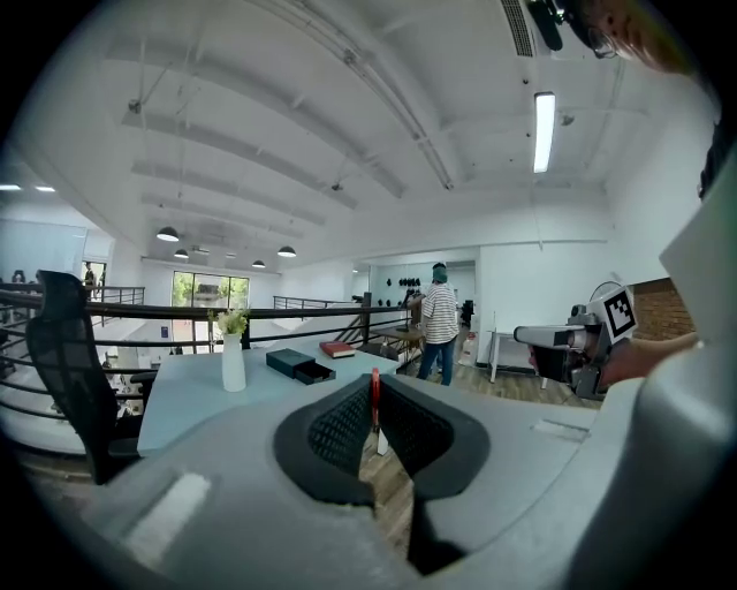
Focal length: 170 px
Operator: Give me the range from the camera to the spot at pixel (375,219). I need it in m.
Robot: I'd estimate 4.458m.
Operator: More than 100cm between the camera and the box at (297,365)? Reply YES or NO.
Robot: NO
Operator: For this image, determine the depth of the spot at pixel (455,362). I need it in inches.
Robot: Depth: 119.8in.
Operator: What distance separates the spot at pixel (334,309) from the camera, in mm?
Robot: Maybe 1828mm.
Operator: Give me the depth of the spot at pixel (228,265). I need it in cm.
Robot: I'd estimate 568.5cm.
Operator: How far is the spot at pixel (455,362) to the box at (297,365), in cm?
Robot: Around 319.9cm, point to point.
